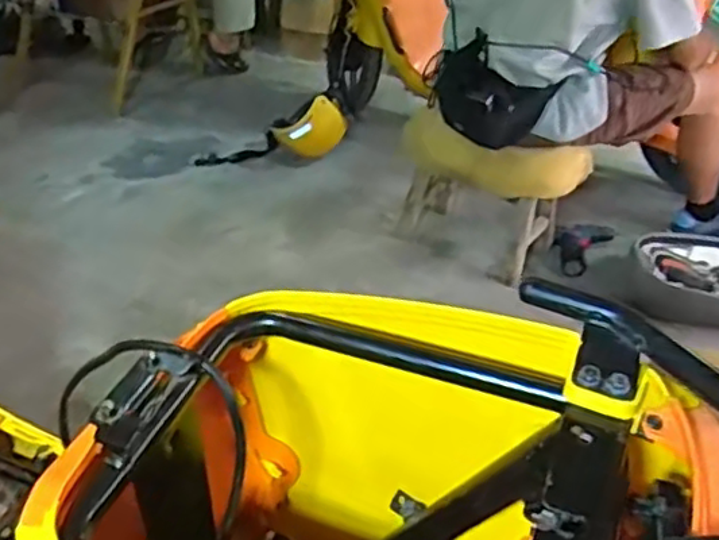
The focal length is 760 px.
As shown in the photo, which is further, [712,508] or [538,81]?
[538,81]

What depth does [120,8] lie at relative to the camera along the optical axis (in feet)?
7.968

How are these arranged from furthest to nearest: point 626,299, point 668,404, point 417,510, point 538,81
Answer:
point 626,299 > point 538,81 > point 417,510 > point 668,404

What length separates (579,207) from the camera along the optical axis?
84.48 inches

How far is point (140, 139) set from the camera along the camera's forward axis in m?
2.215

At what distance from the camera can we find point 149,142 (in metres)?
2.197

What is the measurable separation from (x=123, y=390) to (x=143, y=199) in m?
1.588

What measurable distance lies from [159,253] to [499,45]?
0.891 meters

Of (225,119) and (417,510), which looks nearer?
(417,510)

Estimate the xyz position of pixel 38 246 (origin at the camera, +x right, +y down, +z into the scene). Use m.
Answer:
(-0.739, -0.054, 1.743)

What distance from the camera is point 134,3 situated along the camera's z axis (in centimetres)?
240.1

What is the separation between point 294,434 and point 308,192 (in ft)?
4.725

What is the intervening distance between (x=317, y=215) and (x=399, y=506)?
1.338 m

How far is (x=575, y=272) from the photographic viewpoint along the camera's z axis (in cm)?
176.5

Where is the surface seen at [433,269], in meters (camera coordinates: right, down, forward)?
(0.173, -0.002, 1.766)

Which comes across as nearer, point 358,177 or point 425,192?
point 425,192

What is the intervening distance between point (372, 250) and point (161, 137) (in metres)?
0.828

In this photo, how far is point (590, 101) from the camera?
4.857ft

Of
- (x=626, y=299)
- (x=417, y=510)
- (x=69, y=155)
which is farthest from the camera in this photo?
(x=69, y=155)

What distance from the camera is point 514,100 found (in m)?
1.481

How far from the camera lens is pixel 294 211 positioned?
75.92 inches

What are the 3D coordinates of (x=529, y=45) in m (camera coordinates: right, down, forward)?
(0.324, -0.428, 1.444)

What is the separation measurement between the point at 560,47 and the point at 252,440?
1111 mm
